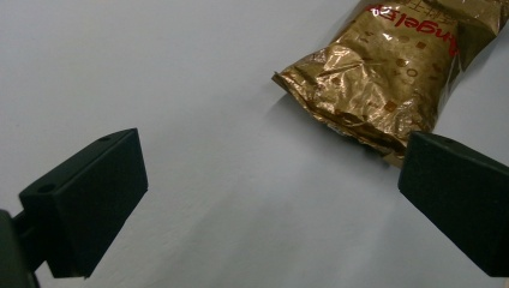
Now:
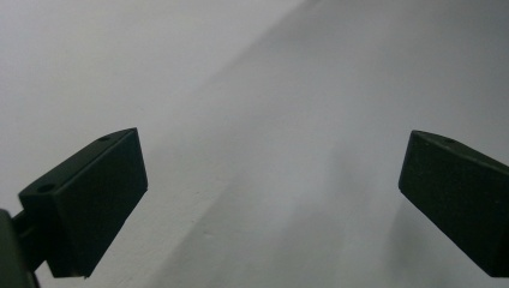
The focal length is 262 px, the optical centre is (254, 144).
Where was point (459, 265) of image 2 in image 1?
hidden
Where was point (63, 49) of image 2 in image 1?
[105, 11]
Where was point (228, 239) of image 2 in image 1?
[268, 184]
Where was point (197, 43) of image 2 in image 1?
[233, 15]
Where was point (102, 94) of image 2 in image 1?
[148, 56]
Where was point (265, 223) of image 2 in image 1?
[299, 173]
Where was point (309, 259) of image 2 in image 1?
[335, 203]
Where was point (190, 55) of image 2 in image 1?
[227, 26]
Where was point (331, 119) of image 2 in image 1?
hidden
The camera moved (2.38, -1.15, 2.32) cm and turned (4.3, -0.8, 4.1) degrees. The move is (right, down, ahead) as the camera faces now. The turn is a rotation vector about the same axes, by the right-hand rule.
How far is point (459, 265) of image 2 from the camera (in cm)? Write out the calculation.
In image 1: hidden, so can't triangulate
Depth by eye ≈ 10.6 cm
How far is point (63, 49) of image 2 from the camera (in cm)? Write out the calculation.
In image 1: (105, 11)
Lens distortion: small
Without the rotation = (105, 11) rotated by (-4.3, 0.8, -4.1) degrees = (106, 46)
Disparity in x = 106 − 63 = 43 px
Pixels from centre = 106 − 254 = -148 px
Depth = (focal length × move right − pixels from centre × move ahead) ÷ disparity = (262 × 2.38 − (-148) × 2.32) ÷ 43 = (623.56 − (-343.36)) ÷ 43 = 966.92 ÷ 43 = 22.5 cm
